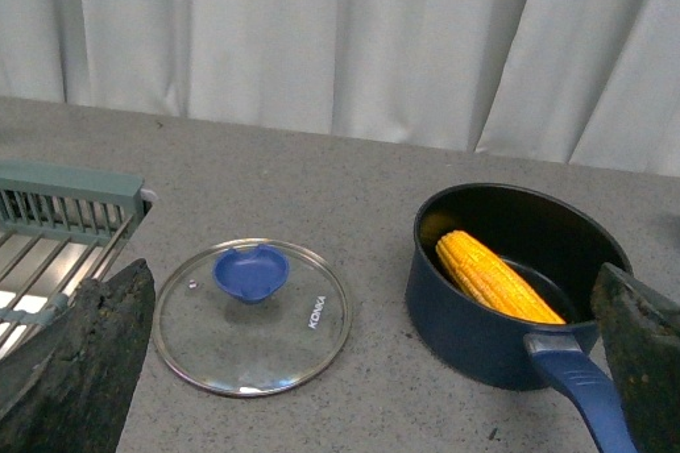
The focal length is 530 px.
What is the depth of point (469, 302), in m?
0.369
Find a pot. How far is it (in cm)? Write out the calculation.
Location: (551, 241)
Endpoints: (507, 387), (614, 240)
Apparent size = √((614 − 507)² + (387 − 240)²) = 182 px
Physical size ≈ 14.9 cm
Distance from the camera = focal length × physical size ÷ apparent size = 530 × 14.9 ÷ 182 = 43.4 cm
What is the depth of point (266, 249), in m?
0.445
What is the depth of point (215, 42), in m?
0.683
